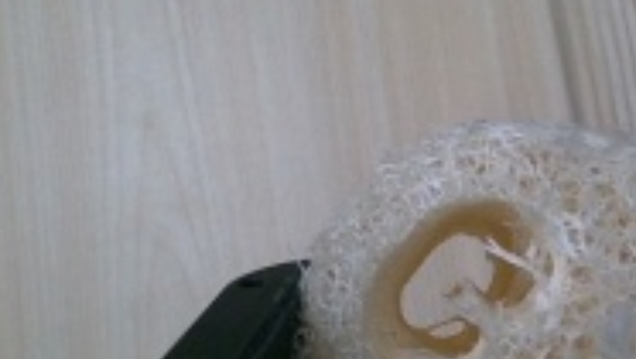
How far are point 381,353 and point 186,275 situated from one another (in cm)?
18.7

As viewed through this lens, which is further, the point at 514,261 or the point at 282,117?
the point at 282,117

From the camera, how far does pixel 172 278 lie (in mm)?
255

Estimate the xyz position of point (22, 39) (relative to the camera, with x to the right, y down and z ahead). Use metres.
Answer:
(-0.098, -0.047, 0.284)

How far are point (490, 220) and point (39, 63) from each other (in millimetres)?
240

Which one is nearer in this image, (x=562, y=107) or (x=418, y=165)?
(x=418, y=165)

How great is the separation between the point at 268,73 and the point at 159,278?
77 mm

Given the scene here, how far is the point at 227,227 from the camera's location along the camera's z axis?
0.255 m

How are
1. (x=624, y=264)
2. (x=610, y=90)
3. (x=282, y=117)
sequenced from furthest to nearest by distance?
1. (x=282, y=117)
2. (x=610, y=90)
3. (x=624, y=264)

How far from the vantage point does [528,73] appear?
245 millimetres

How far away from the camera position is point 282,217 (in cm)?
25.2

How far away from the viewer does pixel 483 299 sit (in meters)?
0.072

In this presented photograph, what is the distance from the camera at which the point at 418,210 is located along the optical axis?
0.072 m

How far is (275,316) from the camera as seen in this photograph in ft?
0.270

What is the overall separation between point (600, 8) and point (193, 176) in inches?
5.81

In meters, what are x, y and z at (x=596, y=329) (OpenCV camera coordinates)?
(0.026, 0.014, 0.065)

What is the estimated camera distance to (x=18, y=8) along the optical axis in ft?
0.941

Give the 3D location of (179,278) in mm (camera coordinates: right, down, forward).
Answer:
(-44, 33, 255)

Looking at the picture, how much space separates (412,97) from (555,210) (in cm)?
18.7

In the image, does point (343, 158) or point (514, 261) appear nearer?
point (514, 261)

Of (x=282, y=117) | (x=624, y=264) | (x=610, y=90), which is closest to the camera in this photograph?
(x=624, y=264)

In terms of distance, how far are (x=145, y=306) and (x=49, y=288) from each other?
0.033m

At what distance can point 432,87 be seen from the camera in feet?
0.823
